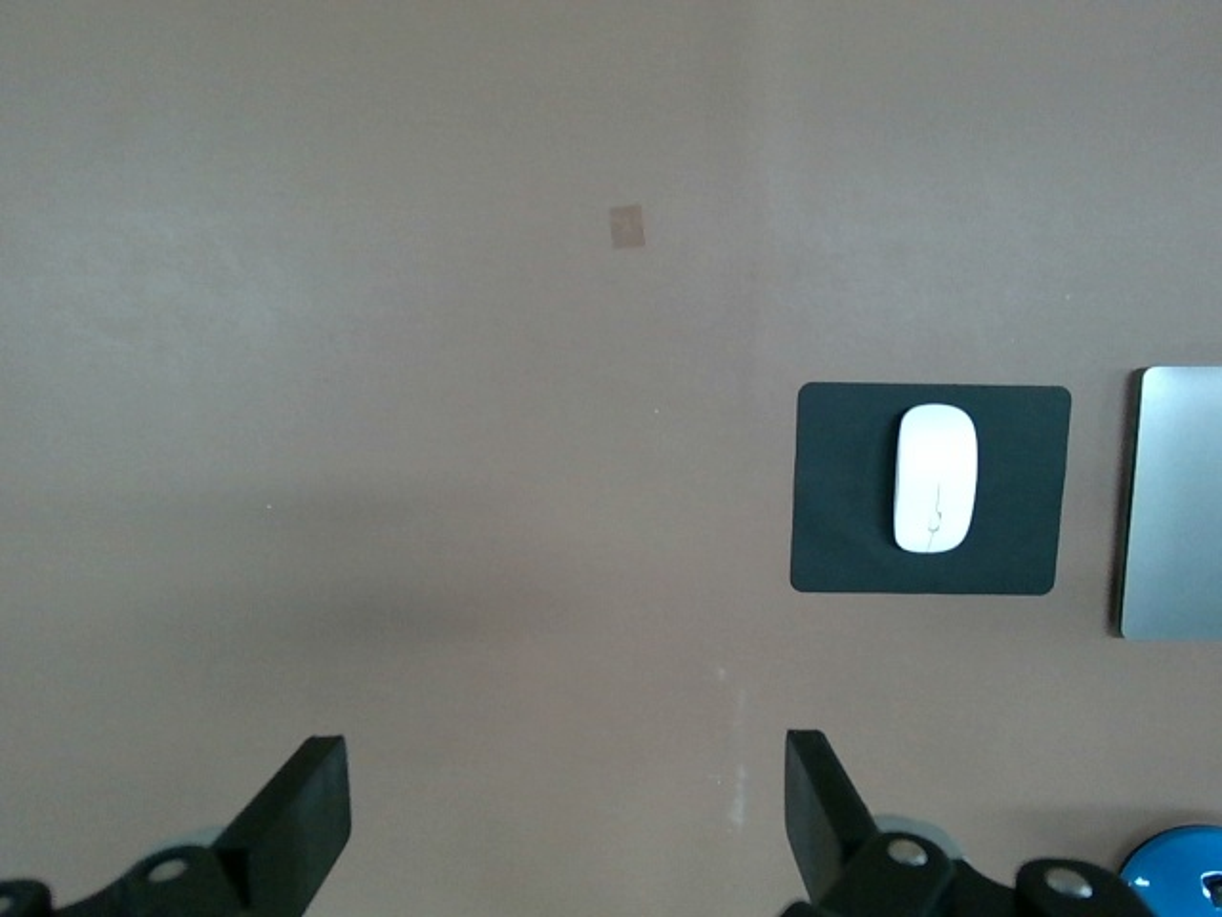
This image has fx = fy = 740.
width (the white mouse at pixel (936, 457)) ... 6.1 cm.
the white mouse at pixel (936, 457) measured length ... 11.3 cm.
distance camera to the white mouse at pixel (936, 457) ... 55.2 cm.
